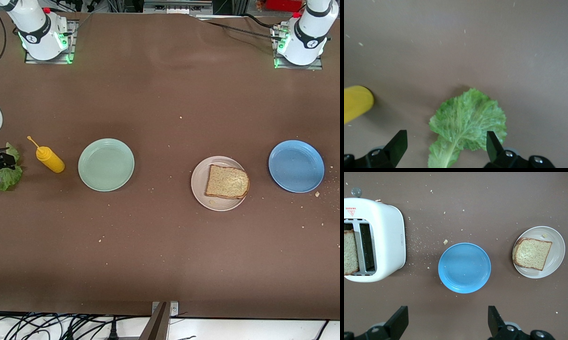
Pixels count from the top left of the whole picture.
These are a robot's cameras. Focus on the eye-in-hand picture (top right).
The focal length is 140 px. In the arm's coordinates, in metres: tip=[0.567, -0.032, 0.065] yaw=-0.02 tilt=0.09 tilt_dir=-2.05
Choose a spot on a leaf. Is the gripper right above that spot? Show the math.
Leaf: pixel (466, 122)
Spot straight below the gripper: (451, 113)
Offset right in the picture ≈ 0.024 m
Offset up in the picture ≈ -0.011 m
Picture right, in the arm's axes = (cos(yaw), sin(yaw)) = (cos(-0.02), sin(-0.02)) = (1.000, -0.020)
Picture up, in the arm's axes = (-sin(yaw), cos(yaw)) = (0.020, 1.000)
Move = offset right × picture right + offset up × picture up = 0.024 × (1.000, -0.020) + (-0.011) × (0.020, 1.000) = (0.024, -0.011) m
New position = tip + move = (0.567, -0.032) + (0.024, -0.011) = (0.591, -0.043) m
Distance to move = √(0.024² + (-0.011)²) = 0.026 m
Lined up (within 0.02 m)? 0.026 ≥ 0.02, so no
